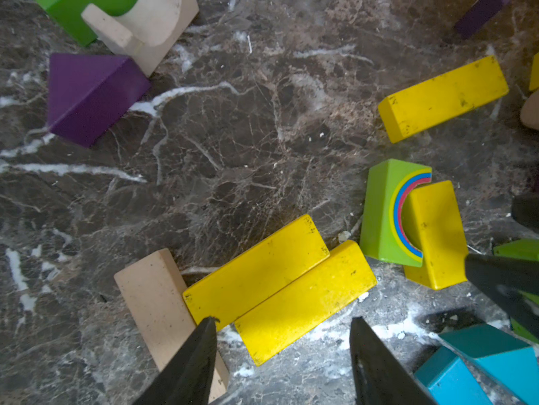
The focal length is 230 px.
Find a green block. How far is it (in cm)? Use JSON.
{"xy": [395, 176], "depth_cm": 13.7}
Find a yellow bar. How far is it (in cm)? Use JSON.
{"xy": [315, 297], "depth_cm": 14.2}
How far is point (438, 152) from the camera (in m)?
0.172
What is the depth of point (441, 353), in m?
0.157
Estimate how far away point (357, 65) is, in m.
0.170
